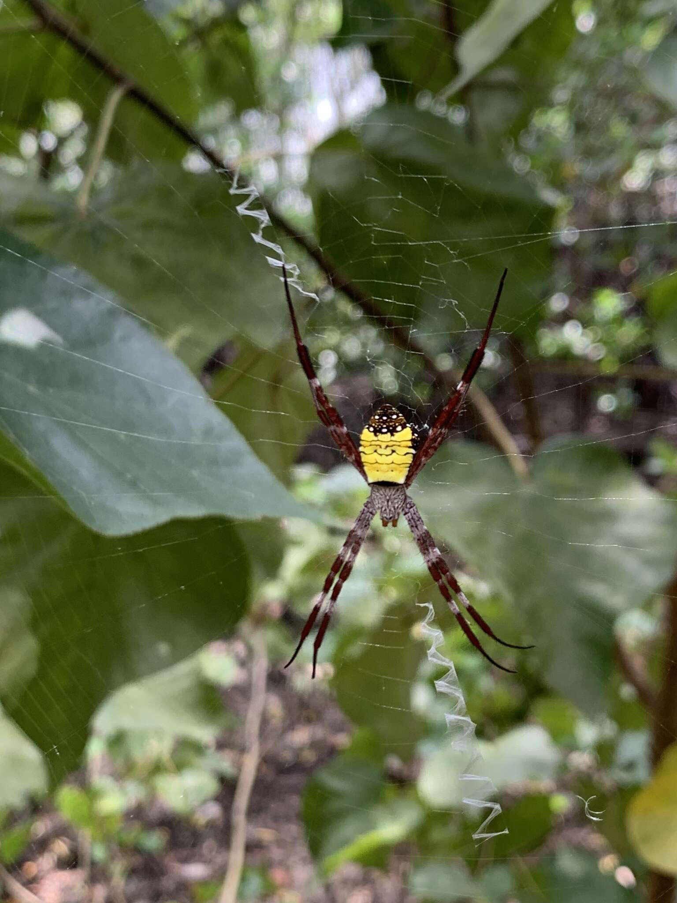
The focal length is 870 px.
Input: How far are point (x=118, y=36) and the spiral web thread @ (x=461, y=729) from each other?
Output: 11.0 cm
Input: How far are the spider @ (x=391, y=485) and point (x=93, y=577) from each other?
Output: 6.3 cm
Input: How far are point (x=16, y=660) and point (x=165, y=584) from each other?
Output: 1.5 cm
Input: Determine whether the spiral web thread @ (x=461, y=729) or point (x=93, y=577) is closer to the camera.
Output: point (x=93, y=577)
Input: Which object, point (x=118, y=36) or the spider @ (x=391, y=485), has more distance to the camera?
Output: the spider @ (x=391, y=485)
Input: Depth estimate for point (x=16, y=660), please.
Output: 8.1 cm
